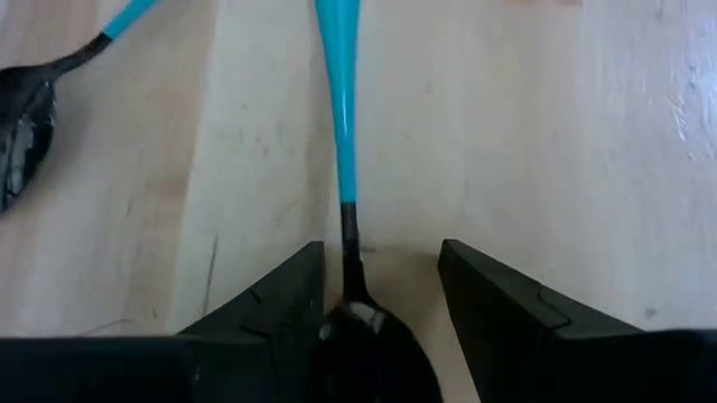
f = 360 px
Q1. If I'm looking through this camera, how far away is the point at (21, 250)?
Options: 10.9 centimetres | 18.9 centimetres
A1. 10.9 centimetres

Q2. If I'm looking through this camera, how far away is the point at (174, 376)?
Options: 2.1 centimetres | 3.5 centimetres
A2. 3.5 centimetres

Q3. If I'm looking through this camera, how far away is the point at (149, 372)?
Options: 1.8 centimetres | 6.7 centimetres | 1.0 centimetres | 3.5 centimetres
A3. 3.5 centimetres

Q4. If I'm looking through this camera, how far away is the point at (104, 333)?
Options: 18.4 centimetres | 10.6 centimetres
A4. 10.6 centimetres

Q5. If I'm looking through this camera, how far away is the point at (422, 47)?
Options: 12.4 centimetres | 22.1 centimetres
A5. 12.4 centimetres

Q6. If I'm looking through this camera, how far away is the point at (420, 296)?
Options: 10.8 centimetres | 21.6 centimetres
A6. 10.8 centimetres

